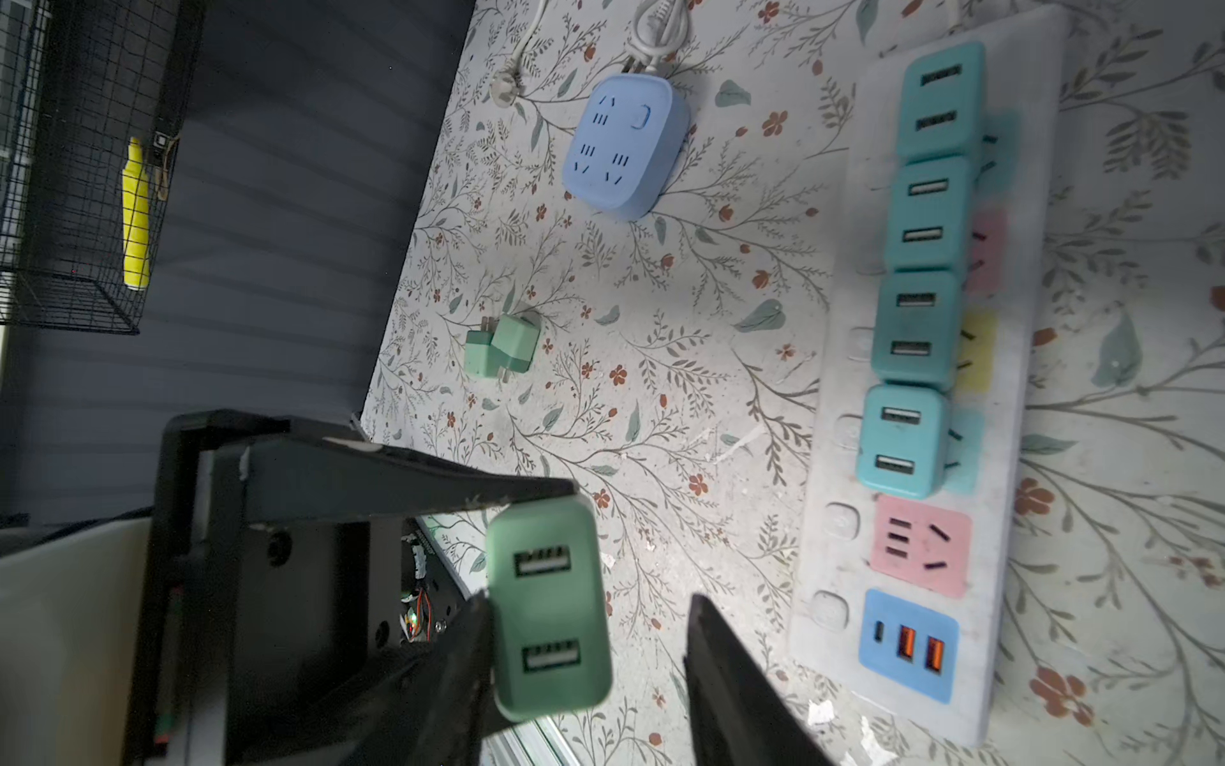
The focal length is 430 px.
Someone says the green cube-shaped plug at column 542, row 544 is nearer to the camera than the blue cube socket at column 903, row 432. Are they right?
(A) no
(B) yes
(B) yes

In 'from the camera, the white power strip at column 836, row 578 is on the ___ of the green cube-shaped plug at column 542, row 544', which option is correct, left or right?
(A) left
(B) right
(B) right

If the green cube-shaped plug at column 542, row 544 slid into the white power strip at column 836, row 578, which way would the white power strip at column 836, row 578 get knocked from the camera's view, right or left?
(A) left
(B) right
(B) right

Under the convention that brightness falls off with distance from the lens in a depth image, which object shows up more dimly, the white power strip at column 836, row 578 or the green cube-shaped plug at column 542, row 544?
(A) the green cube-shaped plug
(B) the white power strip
(B) the white power strip

